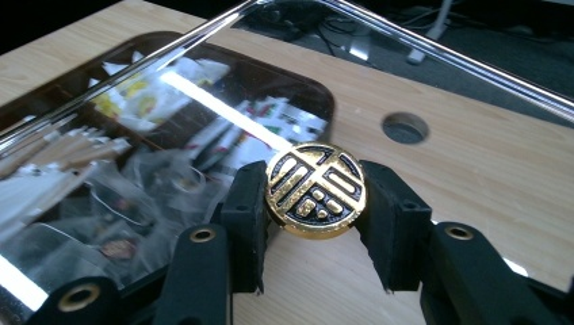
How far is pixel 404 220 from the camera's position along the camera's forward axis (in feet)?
0.229

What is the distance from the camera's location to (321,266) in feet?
0.732

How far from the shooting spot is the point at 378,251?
8.0cm

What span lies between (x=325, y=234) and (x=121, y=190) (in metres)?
0.178

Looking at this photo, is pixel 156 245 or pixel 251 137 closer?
pixel 156 245

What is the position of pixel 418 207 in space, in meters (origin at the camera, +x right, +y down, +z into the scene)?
(0.032, 0.011, 0.070)

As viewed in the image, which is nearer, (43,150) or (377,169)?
(377,169)

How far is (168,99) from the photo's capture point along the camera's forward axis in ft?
0.917

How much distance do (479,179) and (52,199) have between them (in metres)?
0.347

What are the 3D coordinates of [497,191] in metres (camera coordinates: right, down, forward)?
(0.188, 0.026, 0.260)

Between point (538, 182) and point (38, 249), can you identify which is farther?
point (538, 182)

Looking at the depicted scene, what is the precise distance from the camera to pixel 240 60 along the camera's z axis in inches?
11.77

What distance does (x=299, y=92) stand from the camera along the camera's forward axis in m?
0.280

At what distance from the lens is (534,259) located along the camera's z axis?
8.75 inches

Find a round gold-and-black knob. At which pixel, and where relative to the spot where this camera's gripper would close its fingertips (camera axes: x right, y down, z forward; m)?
(314, 190), offset (0.000, 0.002, -0.025)

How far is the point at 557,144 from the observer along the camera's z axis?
292 mm

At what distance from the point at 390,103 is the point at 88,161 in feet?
0.989
